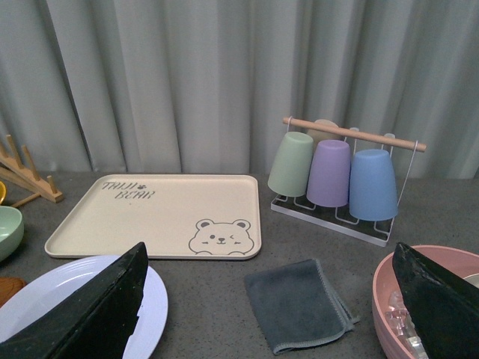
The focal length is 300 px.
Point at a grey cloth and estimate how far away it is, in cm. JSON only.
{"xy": [300, 312], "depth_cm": 40.7}
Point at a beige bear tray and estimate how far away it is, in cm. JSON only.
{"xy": [187, 216], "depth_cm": 60.7}
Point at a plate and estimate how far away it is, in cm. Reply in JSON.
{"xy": [50, 288], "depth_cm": 41.8}
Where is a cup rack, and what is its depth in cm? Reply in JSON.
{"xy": [337, 220], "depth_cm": 58.5}
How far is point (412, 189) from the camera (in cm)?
70.2
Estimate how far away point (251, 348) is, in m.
0.371
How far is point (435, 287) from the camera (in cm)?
8.0
